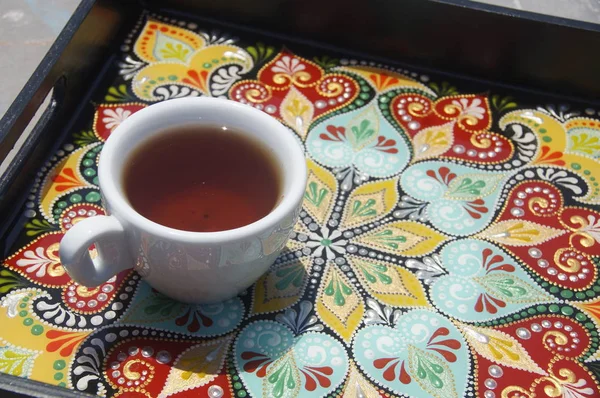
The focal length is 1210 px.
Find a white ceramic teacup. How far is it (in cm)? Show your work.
Location: (174, 246)
Edges: (68, 272), (302, 152)
Apparent size = sqrt((302 - 68)^2 + (272 - 152)^2) = 263 px
Actual size: about 11.5 cm
Depth = focal length * actual size / apparent size = 1210 * 11.5 / 263 = 52.9 cm
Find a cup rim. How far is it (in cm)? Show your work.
Location: (200, 237)
Edges: (98, 173), (306, 177)
Apparent size = sqrt((306 - 98)^2 + (177 - 173)^2) = 208 px
Actual size: about 9.1 cm
Depth = focal length * actual size / apparent size = 1210 * 9.1 / 208 = 52.9 cm
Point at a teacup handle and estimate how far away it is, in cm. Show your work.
Location: (104, 248)
Edges: (68, 273), (122, 227)
Apparent size = sqrt((122 - 68)^2 + (273 - 227)^2) = 71 px
Actual size: about 3.0 cm
Depth = focal length * actual size / apparent size = 1210 * 3.0 / 71 = 51.1 cm
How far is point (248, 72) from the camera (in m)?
0.674
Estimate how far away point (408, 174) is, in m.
0.630
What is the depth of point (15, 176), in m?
0.589
